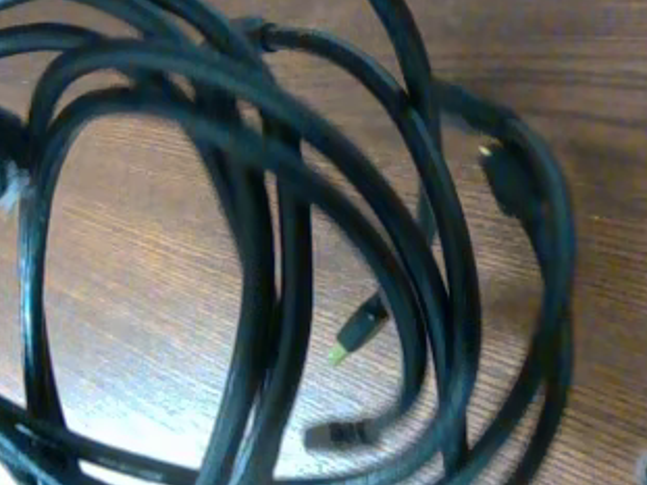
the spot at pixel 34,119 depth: 14 cm
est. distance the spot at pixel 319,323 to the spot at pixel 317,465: 5 cm
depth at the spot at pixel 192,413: 28 cm
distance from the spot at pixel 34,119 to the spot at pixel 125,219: 20 cm
